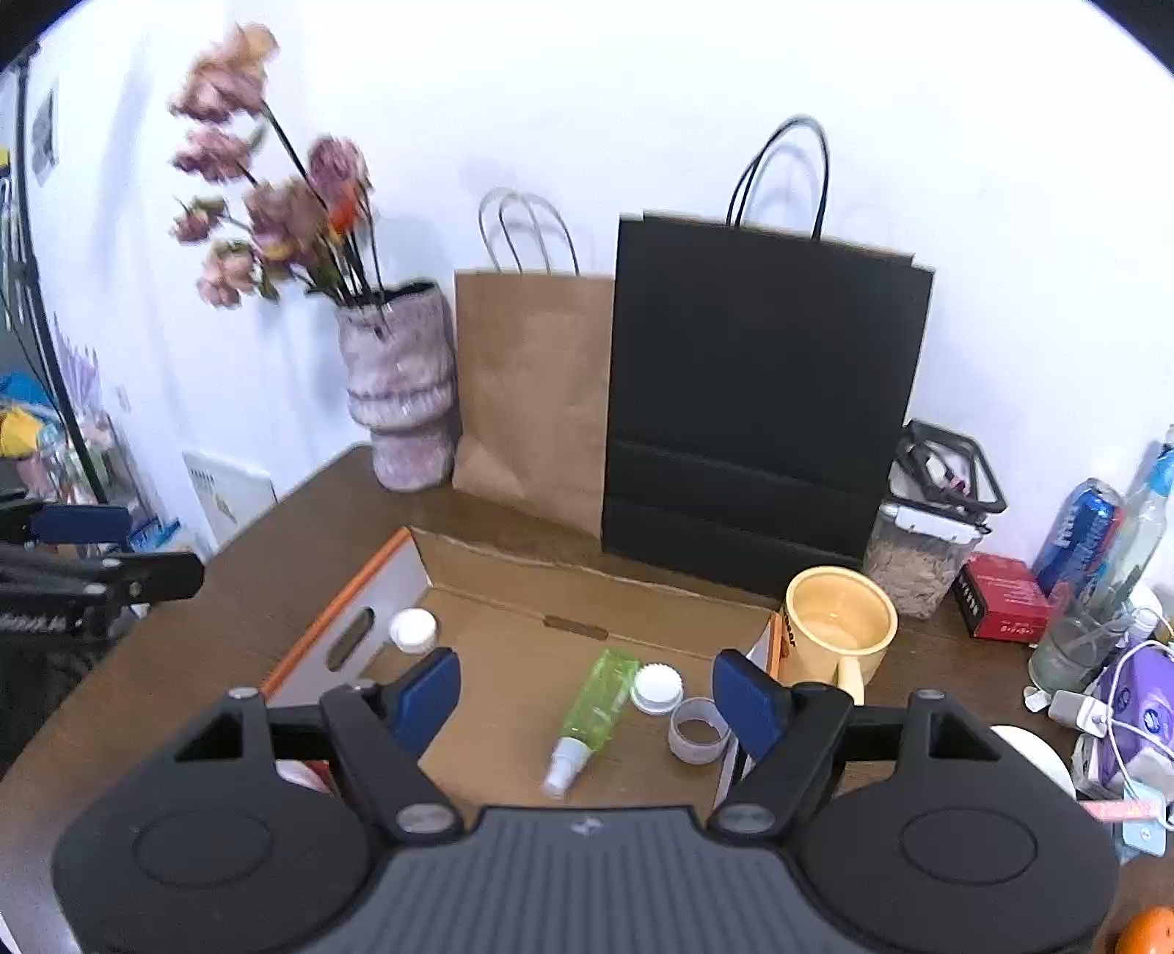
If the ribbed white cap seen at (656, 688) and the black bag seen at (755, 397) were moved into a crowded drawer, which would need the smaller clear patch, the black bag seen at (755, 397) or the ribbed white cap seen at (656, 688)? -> the ribbed white cap
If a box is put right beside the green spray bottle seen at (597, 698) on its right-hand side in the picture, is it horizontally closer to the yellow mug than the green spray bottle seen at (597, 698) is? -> yes
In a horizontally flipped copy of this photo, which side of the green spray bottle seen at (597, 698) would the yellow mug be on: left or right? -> left
